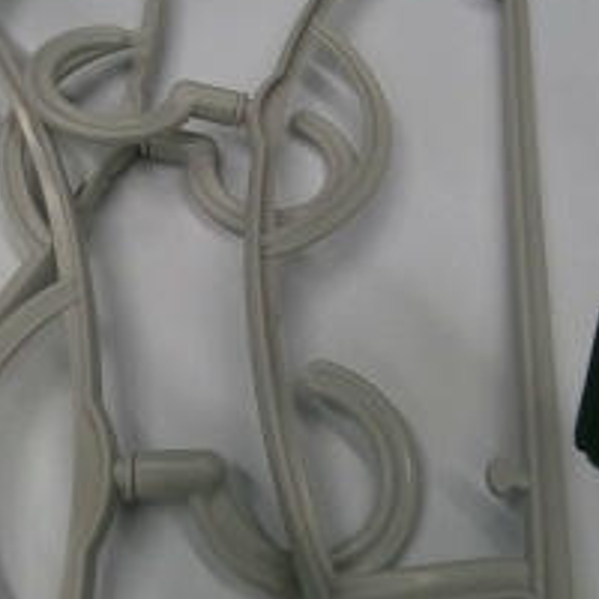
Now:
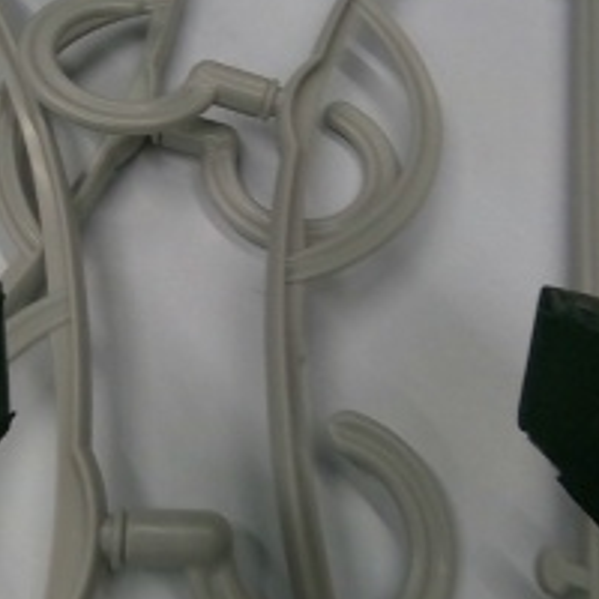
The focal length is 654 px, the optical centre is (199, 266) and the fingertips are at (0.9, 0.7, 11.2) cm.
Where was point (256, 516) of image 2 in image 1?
[245, 452]
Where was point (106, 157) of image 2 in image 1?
[102, 167]
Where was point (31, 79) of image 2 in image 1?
[35, 102]
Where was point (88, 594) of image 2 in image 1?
[105, 523]
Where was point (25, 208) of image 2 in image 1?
[34, 212]
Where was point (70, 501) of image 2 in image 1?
[87, 447]
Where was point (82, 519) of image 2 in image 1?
[98, 461]
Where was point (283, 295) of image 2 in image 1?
[259, 269]
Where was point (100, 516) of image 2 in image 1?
[113, 457]
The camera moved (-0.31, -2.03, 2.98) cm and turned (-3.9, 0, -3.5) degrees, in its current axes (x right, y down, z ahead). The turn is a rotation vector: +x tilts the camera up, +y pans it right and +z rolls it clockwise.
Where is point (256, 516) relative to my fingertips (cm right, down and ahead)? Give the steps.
In image 1: (245, 452)
Lens distortion: small
With the camera's turn undone = (245, 452) rotated by (3.9, 0, 3.5) degrees = (234, 407)
Shift in y = 407 - 516 = -109 px
Pixels from centre = 407 - 266 = 141 px
Depth = (focal length · move down - pixels from centre · move ahead) / shift = (654 · (-2.03) - 141 · 2.98) / (-109) = (-1327.62 - 420.18) / (-109) = -1747.8 / (-109) = 16.0 cm
Right of the camera = (x - centre x) · depth / focal length = (256 - 199) · 16.0 / 654 = 1.4 cm
Down from the camera = (y - centre y) · depth / focal length = (516 - 266) · 16.0 / 654 = 6.1 cm
Offset = (right, down, depth) - fingertips = (1.4, 6.1, 16.0) - (0.9, 0.7, 11.2) = (0.5, 5.4, 4.8) cm
Between the fingers? no
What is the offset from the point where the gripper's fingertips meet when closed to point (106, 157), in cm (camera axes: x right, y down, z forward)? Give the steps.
In image 1: (102, 167)
Lens distortion: small
With the camera's turn undone = (102, 167) rotated by (3.9, 0, 3.5) degrees = (108, 115)
Shift in y = 115 - 157 = -42 px
Pixels from centre = 115 - 266 = -151 px
Depth = (focal length · move down - pixels from centre · move ahead) / shift = (654 · (-2.03) - (-151) · 2.98) / (-42) = (-1327.62 - (-449.98)) / (-42) = -877.64 / (-42) = 20.9 cm
Right of the camera = (x - centre x) · depth / focal length = (106 - 199) · 20.9 / 654 = -3.0 cm
Down from the camera = (y - centre y) · depth / focal length = (157 - 266) · 20.9 / 654 = -3.5 cm
Offset = (right, down, depth) - fingertips = (-3.0, -3.5, 20.9) - (0.9, 0.7, 11.2) = (-3.9, -4.2, 9.7) cm
Between the fingers? no
